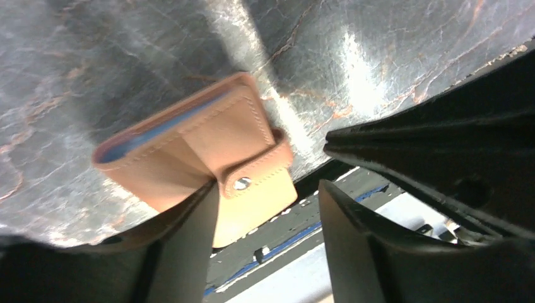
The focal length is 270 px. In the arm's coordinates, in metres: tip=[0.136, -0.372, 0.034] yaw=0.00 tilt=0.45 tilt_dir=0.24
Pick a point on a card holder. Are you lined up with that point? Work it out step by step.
Card holder: at (209, 140)
Going straight down, the gripper lands at: (263, 177)
Gap right in the image ≈ -0.025 m
Gap up in the image ≈ 0.036 m
Image right, in the arm's axes = (cos(yaw), sin(yaw)) = (cos(0.00), sin(0.00)) = (1.000, 0.000)
Image up, in the arm's axes = (-sin(yaw), cos(yaw)) = (0.000, 1.000)
Move = gap right × image right + gap up × image up = -0.025 × (1.000, 0.000) + 0.036 × (0.000, 1.000) = (-0.025, 0.036) m
Goal = tip + move = (0.136, -0.372) + (-0.025, 0.036) = (0.111, -0.336) m
Length of the move = √((-0.025)² + 0.036²) = 0.044 m
Lined up (within 0.02 m)? 0.044 ≥ 0.02, so no
